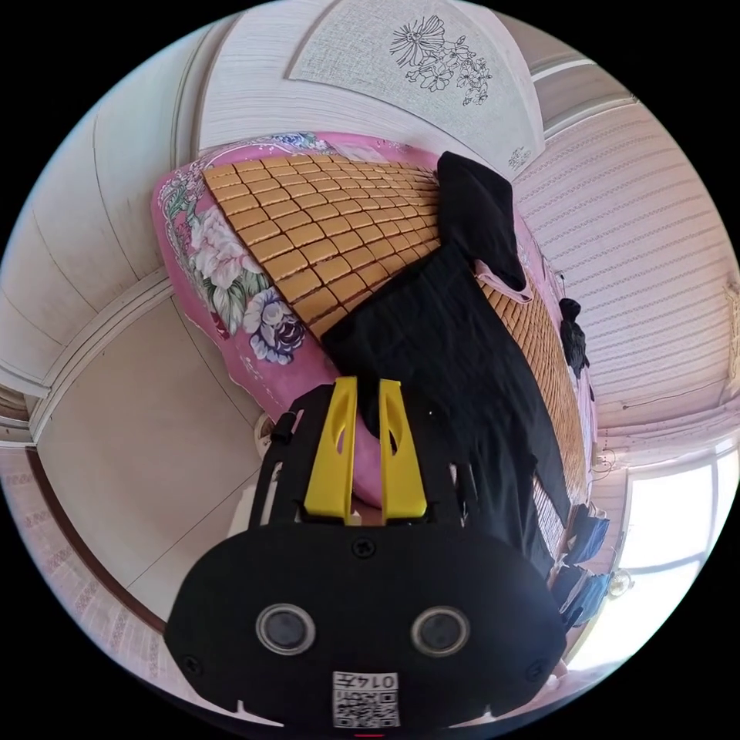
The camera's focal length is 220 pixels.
- Estimate the distance from the camera to the spot at pixel x=303, y=235.
[A] 17.7cm
[B] 33.3cm
- [A] 17.7cm
- Give me the depth of the spot at pixel x=395, y=463.
[A] 7.4cm
[B] 5.2cm
- [A] 7.4cm
- need distance the spot at pixel x=303, y=235 to the spot at pixel x=549, y=469
[A] 39.1cm
[B] 63.0cm
[C] 101.5cm
[D] 24.2cm
- [B] 63.0cm
- Looking at this photo, what's the depth of the spot at pixel x=541, y=354?
[A] 90.2cm
[B] 46.6cm
- [B] 46.6cm
- So how far away from us is the spot at pixel x=211, y=467 in this picture?
[A] 46.1cm
[B] 190.5cm
[C] 74.0cm
[D] 118.7cm
- [A] 46.1cm
- depth of the spot at pixel x=549, y=469
[A] 25.6cm
[B] 56.4cm
[C] 38.0cm
- [C] 38.0cm
- I'm wondering how far the spot at pixel x=211, y=467 is from the spot at pixel x=345, y=216.
[A] 63.9cm
[B] 30.8cm
- [A] 63.9cm
- Which one is more in the foreground, the spot at pixel x=517, y=402 or the spot at pixel x=345, y=216?
[A] the spot at pixel x=345, y=216
[B] the spot at pixel x=517, y=402
- [A] the spot at pixel x=345, y=216
